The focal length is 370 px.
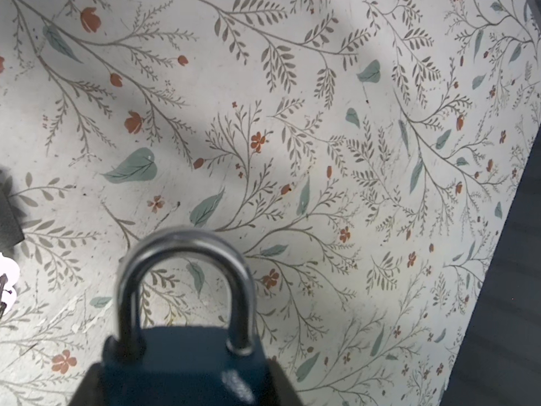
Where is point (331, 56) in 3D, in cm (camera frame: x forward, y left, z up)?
(30.2, -4.4, 10.8)

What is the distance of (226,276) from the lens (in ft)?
0.27

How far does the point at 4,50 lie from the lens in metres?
0.15

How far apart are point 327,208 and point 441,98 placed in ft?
0.60

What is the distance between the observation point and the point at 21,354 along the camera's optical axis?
0.18m

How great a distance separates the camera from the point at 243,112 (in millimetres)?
255

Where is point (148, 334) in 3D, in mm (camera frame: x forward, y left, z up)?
(87, 29, -29)

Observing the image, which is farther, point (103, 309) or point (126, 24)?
point (103, 309)

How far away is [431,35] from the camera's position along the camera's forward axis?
389mm

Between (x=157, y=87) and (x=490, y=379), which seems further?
(x=490, y=379)

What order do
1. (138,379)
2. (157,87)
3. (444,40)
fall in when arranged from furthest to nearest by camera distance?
1. (444,40)
2. (157,87)
3. (138,379)

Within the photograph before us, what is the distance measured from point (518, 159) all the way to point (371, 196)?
32.6cm

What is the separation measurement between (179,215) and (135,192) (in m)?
0.04

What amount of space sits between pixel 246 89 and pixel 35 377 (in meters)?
0.21

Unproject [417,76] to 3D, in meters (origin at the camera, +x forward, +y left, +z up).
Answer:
(0.389, -0.133, 0.115)

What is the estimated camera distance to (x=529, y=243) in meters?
0.65

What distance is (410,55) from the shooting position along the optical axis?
1.225 ft

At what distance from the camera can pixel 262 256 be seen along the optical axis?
30.0 cm

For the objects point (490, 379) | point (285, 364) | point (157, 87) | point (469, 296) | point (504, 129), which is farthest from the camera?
point (490, 379)

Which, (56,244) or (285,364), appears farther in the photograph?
(285,364)

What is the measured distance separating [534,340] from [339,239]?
40.5 cm

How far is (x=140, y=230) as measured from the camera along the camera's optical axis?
0.22m

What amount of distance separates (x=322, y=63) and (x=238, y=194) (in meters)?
0.12
